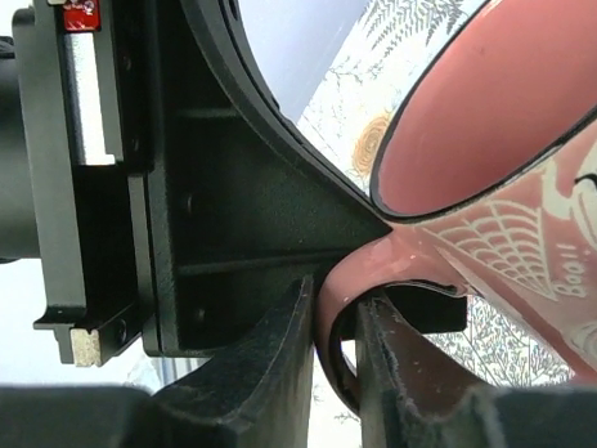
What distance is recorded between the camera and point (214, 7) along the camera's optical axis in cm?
14.0

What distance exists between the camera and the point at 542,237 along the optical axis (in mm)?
92

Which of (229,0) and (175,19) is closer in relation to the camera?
(175,19)

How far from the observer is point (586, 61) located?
0.13 m

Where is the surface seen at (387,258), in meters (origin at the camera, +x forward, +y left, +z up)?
(0.127, -0.021, -0.008)

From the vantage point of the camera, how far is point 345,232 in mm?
148

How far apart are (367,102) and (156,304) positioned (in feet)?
0.94

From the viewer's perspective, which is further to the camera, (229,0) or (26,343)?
(26,343)

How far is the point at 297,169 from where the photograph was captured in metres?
0.14

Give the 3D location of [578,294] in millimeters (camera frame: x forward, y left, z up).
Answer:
(97, -50, -13)

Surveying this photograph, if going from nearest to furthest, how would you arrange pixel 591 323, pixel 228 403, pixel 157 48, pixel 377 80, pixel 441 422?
1. pixel 441 422
2. pixel 228 403
3. pixel 591 323
4. pixel 157 48
5. pixel 377 80

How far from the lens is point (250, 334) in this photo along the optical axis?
0.10 meters

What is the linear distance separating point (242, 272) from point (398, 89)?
255mm

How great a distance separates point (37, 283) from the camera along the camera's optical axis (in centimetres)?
57.5

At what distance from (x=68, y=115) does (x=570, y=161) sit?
4.02 inches

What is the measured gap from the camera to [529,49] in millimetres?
141

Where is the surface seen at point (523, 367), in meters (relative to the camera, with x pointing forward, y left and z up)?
(0.229, -0.095, -0.061)

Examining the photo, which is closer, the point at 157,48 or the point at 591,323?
the point at 591,323

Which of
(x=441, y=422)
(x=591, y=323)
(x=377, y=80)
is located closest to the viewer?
(x=441, y=422)

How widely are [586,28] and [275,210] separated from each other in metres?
0.09

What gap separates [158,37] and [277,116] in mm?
38

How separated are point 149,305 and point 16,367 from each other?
57.1 cm

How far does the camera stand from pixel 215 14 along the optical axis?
140 mm
